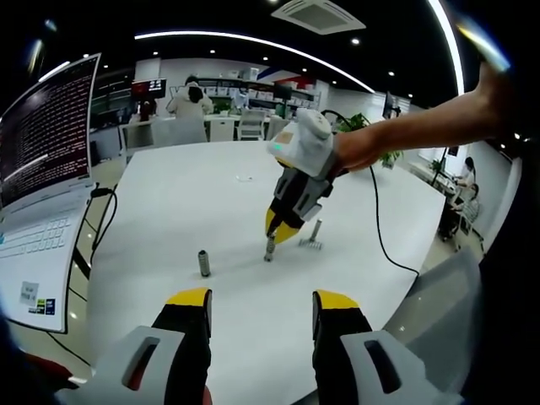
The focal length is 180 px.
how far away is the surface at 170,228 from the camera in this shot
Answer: The camera is 36.1 cm from the surface at 170,228.
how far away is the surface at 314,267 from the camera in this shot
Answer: The camera is 32.3 cm from the surface at 314,267.
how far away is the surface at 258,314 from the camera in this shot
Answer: The camera is 23.4 cm from the surface at 258,314.
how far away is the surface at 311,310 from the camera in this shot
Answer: The camera is 24.6 cm from the surface at 311,310.
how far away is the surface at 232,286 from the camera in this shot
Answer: The camera is 27.0 cm from the surface at 232,286.
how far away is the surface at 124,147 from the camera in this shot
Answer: The camera is 135.5 cm from the surface at 124,147.
